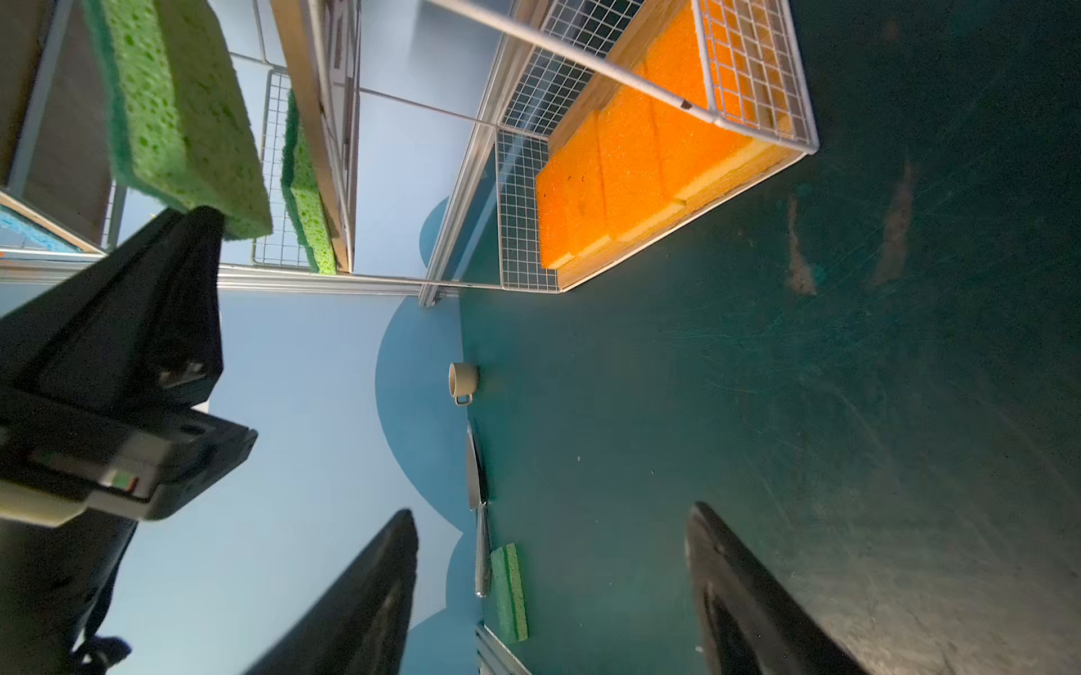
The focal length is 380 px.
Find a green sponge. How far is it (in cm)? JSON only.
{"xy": [182, 144], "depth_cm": 13.6}
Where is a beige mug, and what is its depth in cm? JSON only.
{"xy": [463, 371], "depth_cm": 79.5}
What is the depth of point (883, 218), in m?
0.182
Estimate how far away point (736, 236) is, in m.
0.254
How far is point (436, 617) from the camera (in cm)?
80.0
